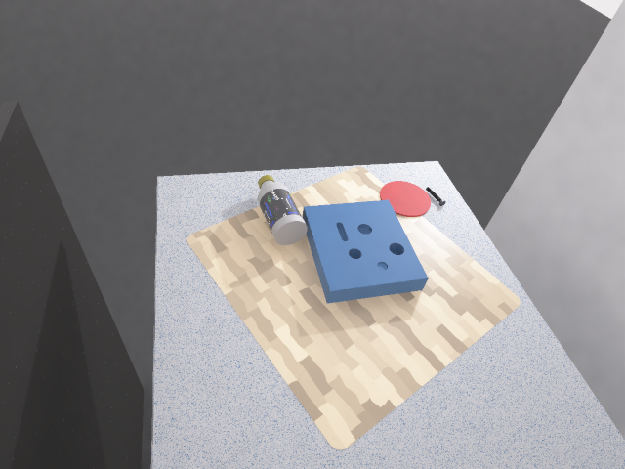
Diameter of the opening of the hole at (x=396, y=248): 2.6 cm
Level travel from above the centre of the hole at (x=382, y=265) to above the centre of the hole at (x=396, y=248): 4.7 cm
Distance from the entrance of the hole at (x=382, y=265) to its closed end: 0.4 cm
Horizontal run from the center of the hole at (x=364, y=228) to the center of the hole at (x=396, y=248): 6.4 cm
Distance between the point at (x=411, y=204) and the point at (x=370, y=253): 18.9 cm
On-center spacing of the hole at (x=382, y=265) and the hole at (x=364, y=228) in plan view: 8.1 cm
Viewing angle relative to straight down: 43 deg
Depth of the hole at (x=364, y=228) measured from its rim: 0.9 cm
